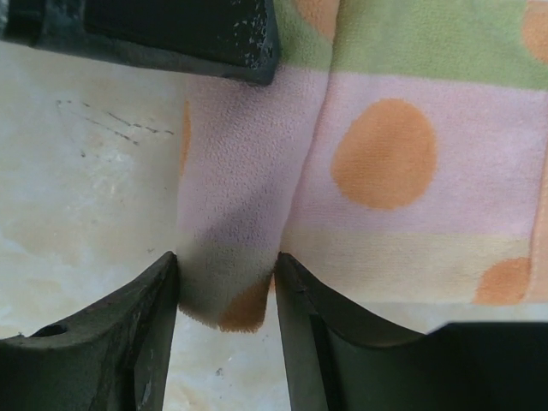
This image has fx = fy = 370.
Input: Quick one: lateral offset from the jaws to the orange-spotted towel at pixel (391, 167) (cm)? Leave out the unit. Use signs: + is right.
Output: +6.6
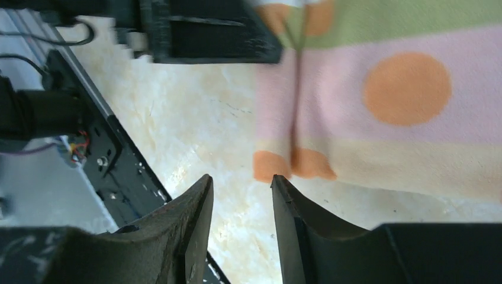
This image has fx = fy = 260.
Input: Quick one: lateral offset from the jaws to the orange-spotted towel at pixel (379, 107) (cm)? Leave out the unit. Count right as positive.
Output: +8.6
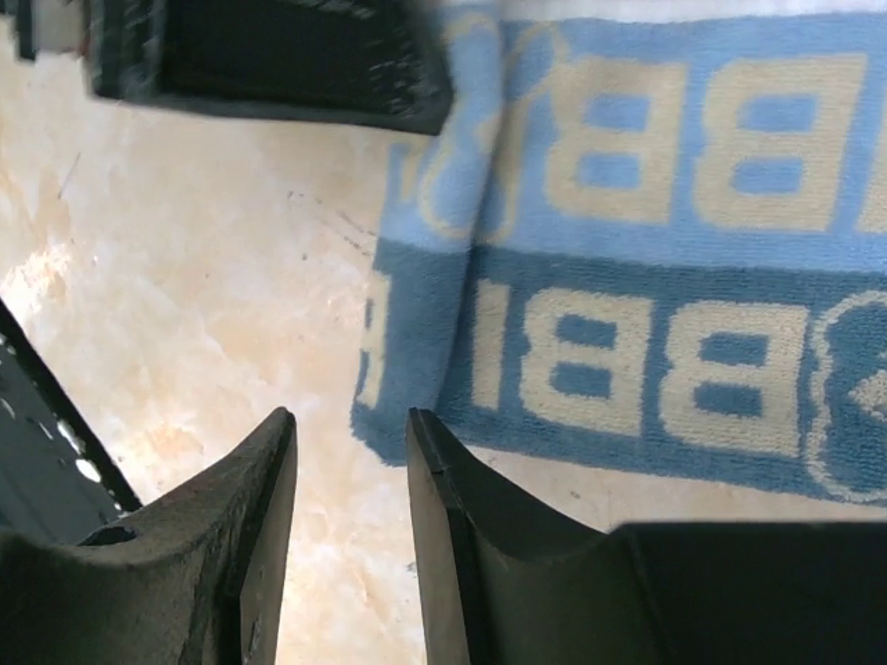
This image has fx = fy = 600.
Input: Quick one: lateral offset from the jaws to the blue towel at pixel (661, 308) (cm)? Leave out the unit. Count right as positive.
Output: +8.4
